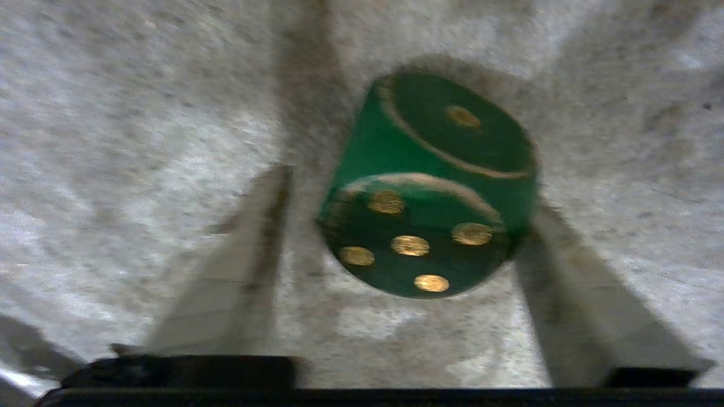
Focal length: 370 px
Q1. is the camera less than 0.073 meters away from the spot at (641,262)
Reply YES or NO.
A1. NO

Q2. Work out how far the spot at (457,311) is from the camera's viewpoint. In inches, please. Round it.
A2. 7 inches

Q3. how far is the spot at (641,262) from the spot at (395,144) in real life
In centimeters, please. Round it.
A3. 13 centimeters

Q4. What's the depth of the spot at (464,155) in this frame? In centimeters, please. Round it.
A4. 8 centimeters

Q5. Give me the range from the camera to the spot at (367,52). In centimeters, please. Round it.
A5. 11 centimeters

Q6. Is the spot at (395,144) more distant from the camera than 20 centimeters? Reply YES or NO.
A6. NO

